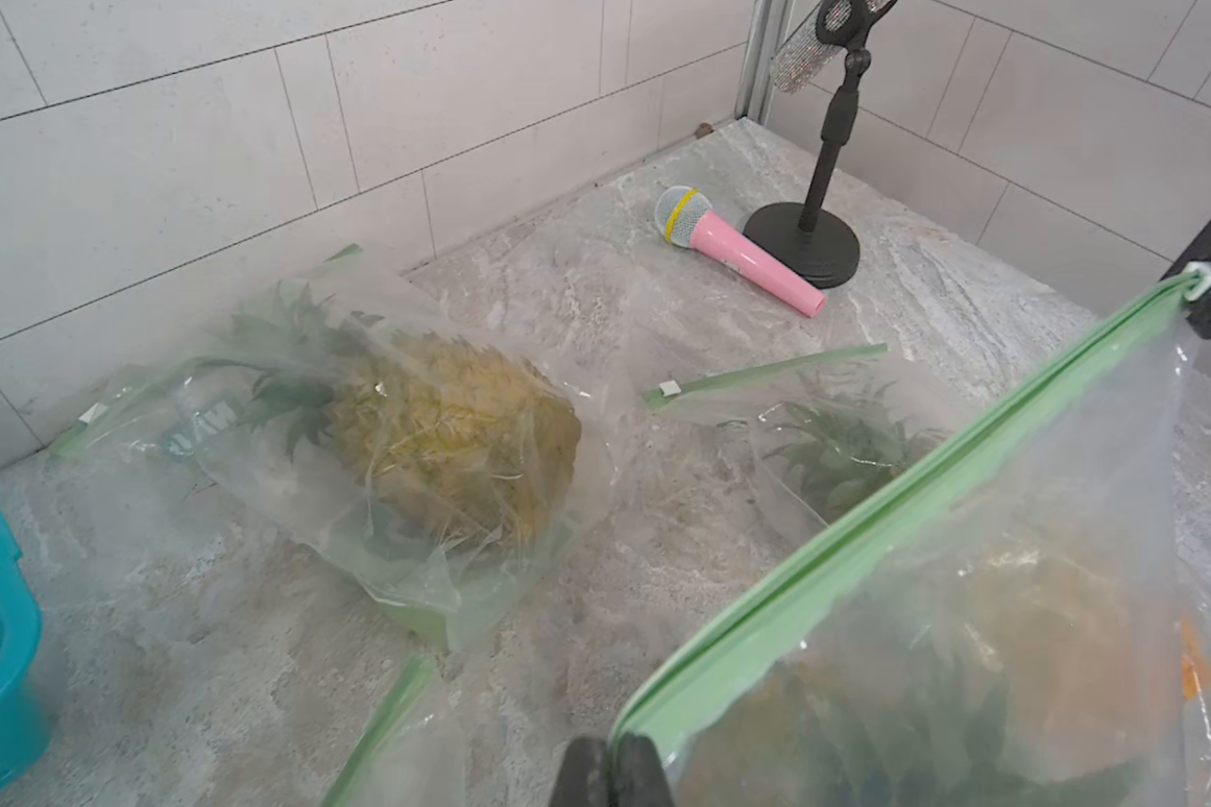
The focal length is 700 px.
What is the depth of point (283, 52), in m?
0.47
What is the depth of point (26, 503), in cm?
43.1
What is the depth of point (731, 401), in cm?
53.8
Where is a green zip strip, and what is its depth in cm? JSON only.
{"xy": [414, 676], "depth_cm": 37.5}
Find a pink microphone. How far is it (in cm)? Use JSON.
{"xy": [693, 227], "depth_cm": 63.7}
